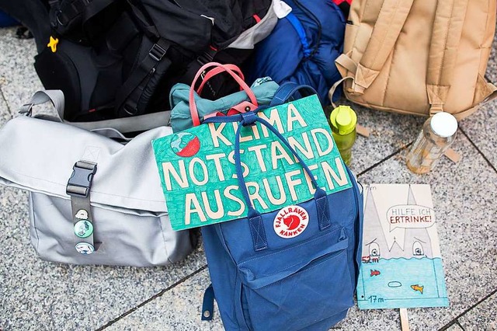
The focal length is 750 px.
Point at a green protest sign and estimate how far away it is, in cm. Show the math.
Location: (261, 165)
Endpoints: (163, 186), (334, 144)
Span in the image = sqrt((334 - 163)^2 + (186 - 144)^2) = 176 px
Physical span: about 32.5 cm
Distance from the camera = focal length * physical span / span in the image = 750 * 32.5 / 176 = 138.5 cm
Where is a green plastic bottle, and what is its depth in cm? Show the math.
Location: (344, 130)
Endpoints: (342, 106), (347, 165)
Span in the image = sqrt((347 - 342)^2 + (165 - 106)^2) = 59 px
Physical span: about 12.2 cm
Distance from the camera = focal length * physical span / span in the image = 750 * 12.2 / 59 = 155.1 cm
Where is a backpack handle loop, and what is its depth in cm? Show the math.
Location: (243, 187)
Endpoints: (234, 116), (321, 229)
Span in the image = sqrt((321 - 234)^2 + (229 - 116)^2) = 143 px
Physical span: about 26.1 cm
Distance from the camera = focal length * physical span / span in the image = 750 * 26.1 / 143 = 136.9 cm
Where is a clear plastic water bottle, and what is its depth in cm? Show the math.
Location: (432, 142)
Endpoints: (412, 171), (450, 115)
Span in the image = sqrt((450 - 412)^2 + (171 - 115)^2) = 68 px
Physical span: about 14.6 cm
Distance from the camera = focal length * physical span / span in the image = 750 * 14.6 / 68 = 161.0 cm
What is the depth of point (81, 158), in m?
1.445
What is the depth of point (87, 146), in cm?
145.1
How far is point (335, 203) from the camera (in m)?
1.405
